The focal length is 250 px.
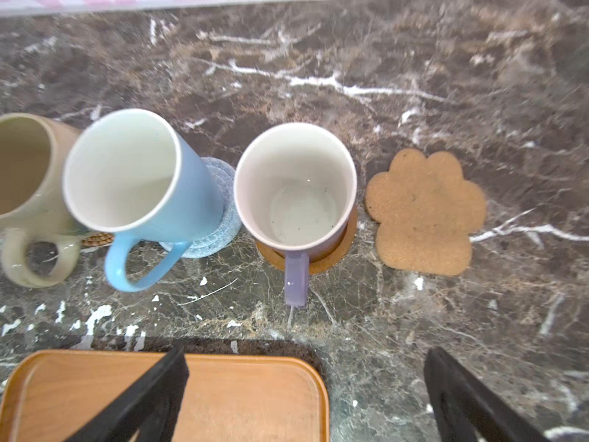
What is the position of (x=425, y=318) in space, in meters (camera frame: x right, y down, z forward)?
(0.125, 0.087, 0.230)

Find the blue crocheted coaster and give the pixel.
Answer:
(224,229)

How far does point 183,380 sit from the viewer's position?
9.4cm

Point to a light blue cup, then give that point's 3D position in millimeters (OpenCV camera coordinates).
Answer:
[132,176], at (-140, -36, 221)

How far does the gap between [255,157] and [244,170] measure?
1.5cm

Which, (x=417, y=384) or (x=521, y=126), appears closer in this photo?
(x=417, y=384)

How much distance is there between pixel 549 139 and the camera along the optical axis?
253mm

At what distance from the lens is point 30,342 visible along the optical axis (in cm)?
26.9

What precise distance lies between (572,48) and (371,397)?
0.422 metres

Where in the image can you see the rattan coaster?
[98,240]

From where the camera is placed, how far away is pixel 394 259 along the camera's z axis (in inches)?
9.38

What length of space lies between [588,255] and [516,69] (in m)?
0.202

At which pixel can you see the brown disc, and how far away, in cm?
[334, 256], 24.1 cm

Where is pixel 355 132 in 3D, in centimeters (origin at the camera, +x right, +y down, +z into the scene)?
(7.0, -9.4, 28.0)

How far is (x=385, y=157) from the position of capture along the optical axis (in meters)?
0.269

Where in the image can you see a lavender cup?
(297,192)

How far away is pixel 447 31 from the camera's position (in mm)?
296

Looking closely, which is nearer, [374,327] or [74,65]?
[374,327]

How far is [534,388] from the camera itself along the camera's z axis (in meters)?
0.208

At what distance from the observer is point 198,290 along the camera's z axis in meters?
0.261

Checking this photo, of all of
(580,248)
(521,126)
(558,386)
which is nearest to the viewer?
(558,386)

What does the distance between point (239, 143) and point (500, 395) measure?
345mm

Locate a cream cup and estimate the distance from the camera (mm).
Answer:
[10,172], 234 mm
